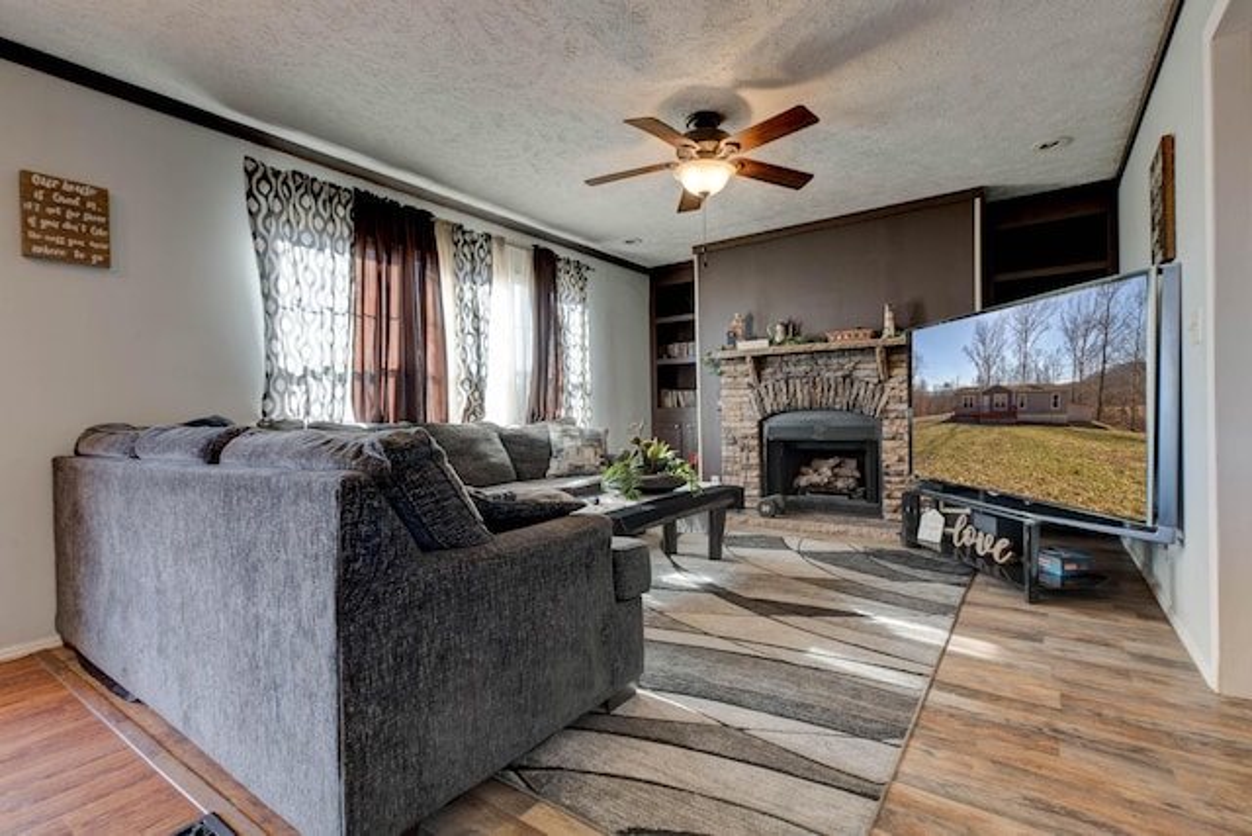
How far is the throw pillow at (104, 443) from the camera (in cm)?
239.1
